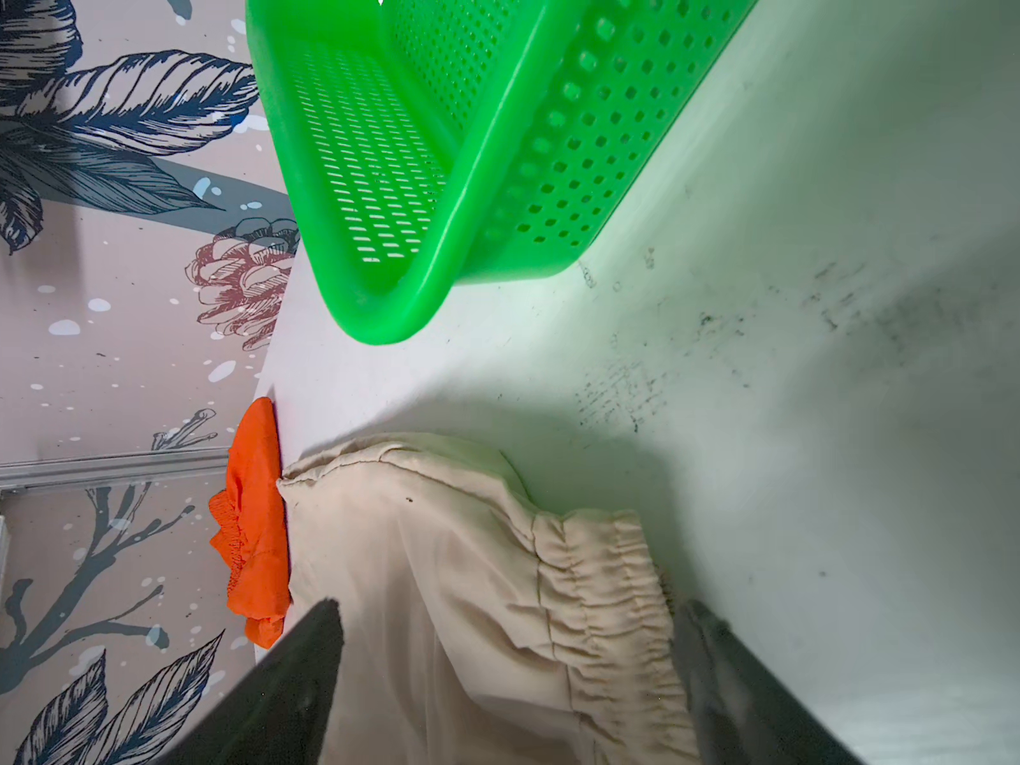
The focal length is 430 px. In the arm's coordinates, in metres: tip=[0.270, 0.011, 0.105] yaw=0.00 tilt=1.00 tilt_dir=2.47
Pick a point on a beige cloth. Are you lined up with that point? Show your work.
Beige cloth: pixel (509, 628)
Where the gripper would land if lowered vertically: (705, 540)
Gap right in the image ≈ -0.057 m
Gap up in the image ≈ -0.035 m
Image right, in the arm's axes = (cos(yaw), sin(yaw)) = (cos(0.00), sin(0.00)) = (1.000, 0.000)
Image up, in the arm's axes = (-sin(yaw), cos(yaw)) = (0.000, 1.000)
Move = gap right · image right + gap up · image up = -0.057 · (1.000, 0.000) + (-0.035) · (0.000, 1.000) = (-0.057, -0.035) m
New position = tip + move = (0.270, 0.011) + (-0.057, -0.035) = (0.213, -0.024) m
Distance to move = √((-0.057)² + (-0.035)²) = 0.067 m
Lined up (within 0.02 m)? 0.067 ≥ 0.02, so no
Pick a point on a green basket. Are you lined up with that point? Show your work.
Green basket: pixel (445, 203)
Where the gripper would land if lowered vertically: (705, 540)
Gap right in the image ≈ -0.016 m
Gap up in the image ≈ 0.092 m
Image right, in the arm's axes = (cos(yaw), sin(yaw)) = (cos(0.00), sin(0.00)) = (1.000, 0.000)
Image up, in the arm's axes = (-sin(yaw), cos(yaw)) = (0.000, 1.000)
Move = gap right · image right + gap up · image up = -0.016 · (1.000, 0.000) + 0.092 · (0.000, 1.000) = (-0.016, 0.092) m
New position = tip + move = (0.270, 0.011) + (-0.016, 0.092) = (0.254, 0.103) m
Distance to move = √((-0.016)² + 0.092²) = 0.093 m
Lined up (within 0.02 m)? 0.093 ≥ 0.02, so no
